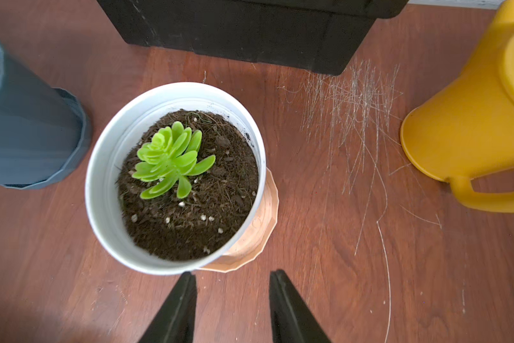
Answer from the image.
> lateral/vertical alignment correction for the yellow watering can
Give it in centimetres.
right by 20.6; up by 2.9
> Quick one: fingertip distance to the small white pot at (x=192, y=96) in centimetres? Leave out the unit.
13.4
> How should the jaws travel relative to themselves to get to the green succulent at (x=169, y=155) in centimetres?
left by 5.1; up by 1.8; forward by 8.5
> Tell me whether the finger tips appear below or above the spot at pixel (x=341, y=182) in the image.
below
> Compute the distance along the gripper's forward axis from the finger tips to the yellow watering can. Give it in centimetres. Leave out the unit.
11.2
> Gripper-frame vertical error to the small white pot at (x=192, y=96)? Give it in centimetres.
up by 5.2
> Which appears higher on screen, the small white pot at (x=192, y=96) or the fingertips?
the small white pot at (x=192, y=96)
